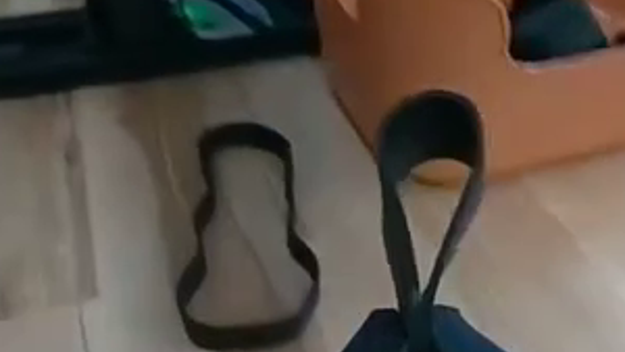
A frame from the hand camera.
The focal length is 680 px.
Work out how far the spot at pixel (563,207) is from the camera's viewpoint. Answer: 341 mm.
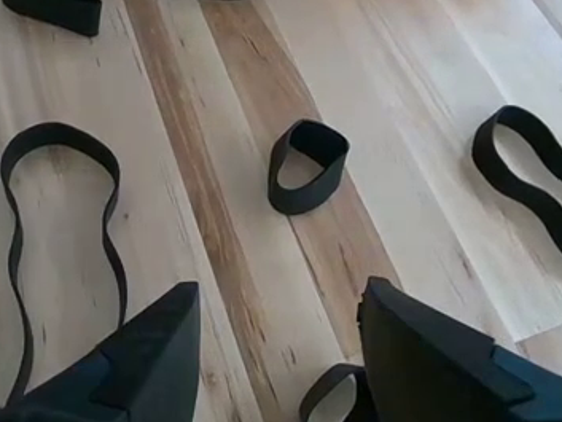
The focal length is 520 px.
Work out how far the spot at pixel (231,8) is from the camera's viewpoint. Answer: 312 mm.
